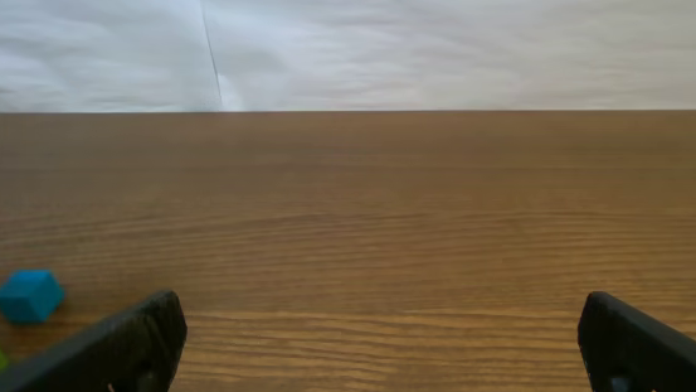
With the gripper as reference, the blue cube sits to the left.
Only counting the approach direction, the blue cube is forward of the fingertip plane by 14.4 centimeters.
